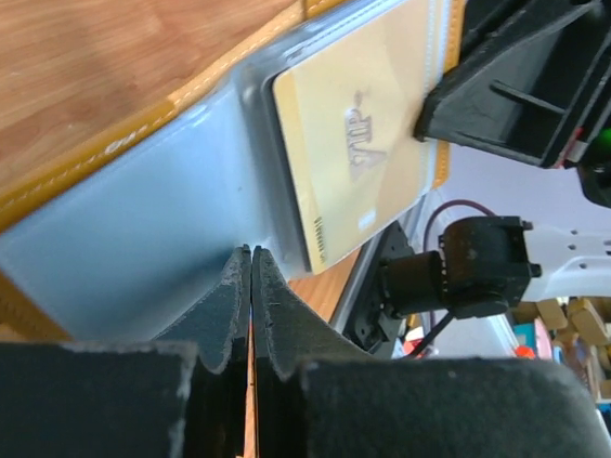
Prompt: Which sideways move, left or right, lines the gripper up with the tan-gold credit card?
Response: Right.

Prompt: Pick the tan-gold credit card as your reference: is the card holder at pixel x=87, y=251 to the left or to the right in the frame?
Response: Left.

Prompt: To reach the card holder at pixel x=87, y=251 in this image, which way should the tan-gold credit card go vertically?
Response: Down.

